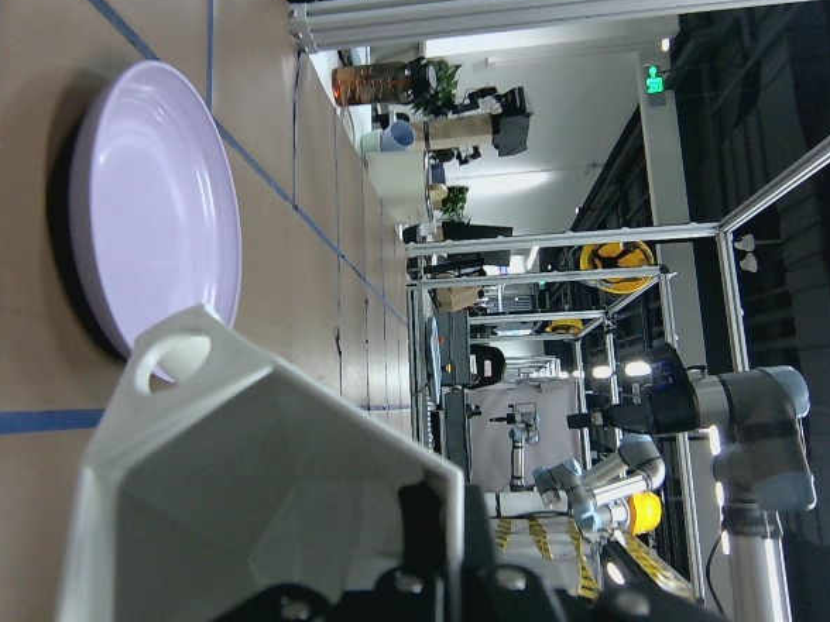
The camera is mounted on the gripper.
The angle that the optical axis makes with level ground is 6°.
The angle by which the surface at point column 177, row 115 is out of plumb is 55°.
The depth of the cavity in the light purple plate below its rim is 2.3 cm.
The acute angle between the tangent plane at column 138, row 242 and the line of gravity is 89°.
